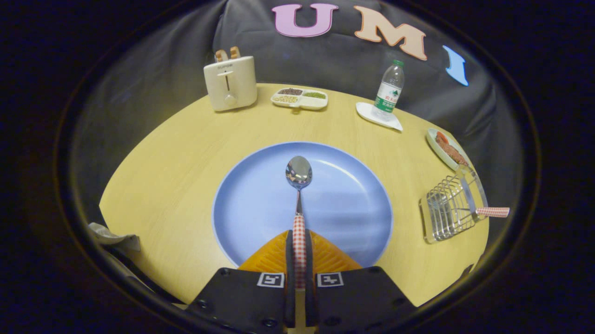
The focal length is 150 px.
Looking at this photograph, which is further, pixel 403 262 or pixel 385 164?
pixel 385 164

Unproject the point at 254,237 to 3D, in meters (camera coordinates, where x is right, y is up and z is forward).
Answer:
(-0.051, -0.082, 0.149)

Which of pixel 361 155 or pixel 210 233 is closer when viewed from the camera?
pixel 210 233

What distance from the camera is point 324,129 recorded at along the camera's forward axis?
308 millimetres

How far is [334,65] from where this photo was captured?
465 mm

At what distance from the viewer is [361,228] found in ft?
0.54

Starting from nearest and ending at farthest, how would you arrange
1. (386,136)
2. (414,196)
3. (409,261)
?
(409,261) < (414,196) < (386,136)

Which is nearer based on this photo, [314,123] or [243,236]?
[243,236]

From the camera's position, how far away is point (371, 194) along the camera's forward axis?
0.19m

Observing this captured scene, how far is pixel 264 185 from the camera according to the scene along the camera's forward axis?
19.6 cm

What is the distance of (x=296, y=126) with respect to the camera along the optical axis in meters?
0.31

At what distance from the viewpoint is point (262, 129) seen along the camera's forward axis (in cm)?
29.2

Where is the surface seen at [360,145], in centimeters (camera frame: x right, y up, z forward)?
(11.8, 6.3, 28.2)

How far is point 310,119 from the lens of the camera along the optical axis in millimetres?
329

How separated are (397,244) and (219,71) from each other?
19.99 inches

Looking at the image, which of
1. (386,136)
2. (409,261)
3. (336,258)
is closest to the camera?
(336,258)

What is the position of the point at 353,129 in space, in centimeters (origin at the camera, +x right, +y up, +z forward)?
(12.1, 11.5, 32.1)

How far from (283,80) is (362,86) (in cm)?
35.5

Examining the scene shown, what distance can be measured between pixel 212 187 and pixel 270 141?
5.40 inches

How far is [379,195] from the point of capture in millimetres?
180

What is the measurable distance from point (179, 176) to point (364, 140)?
36.9 cm

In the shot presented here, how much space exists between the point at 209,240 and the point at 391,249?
9.21 inches

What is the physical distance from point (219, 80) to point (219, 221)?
1.158 ft
